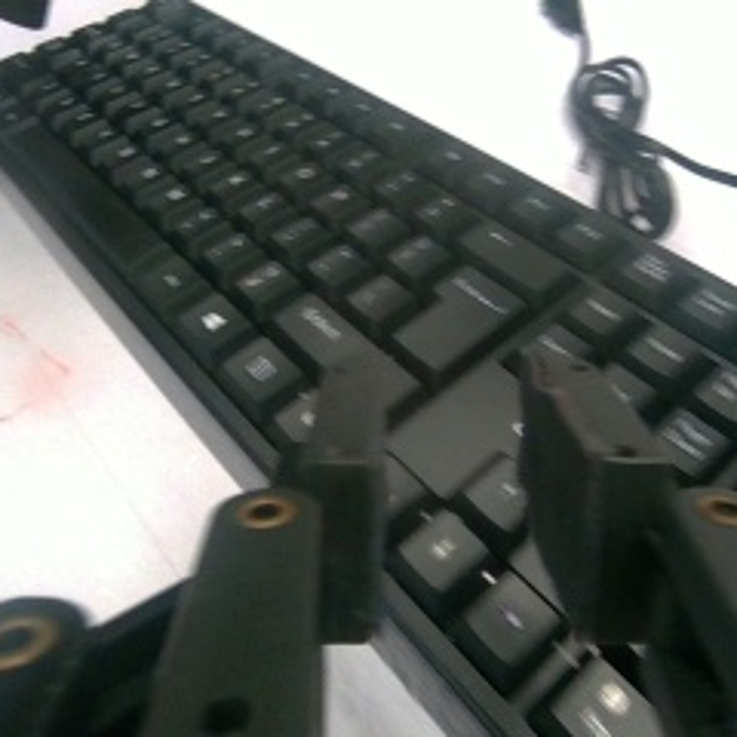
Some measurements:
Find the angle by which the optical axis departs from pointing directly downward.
41 deg

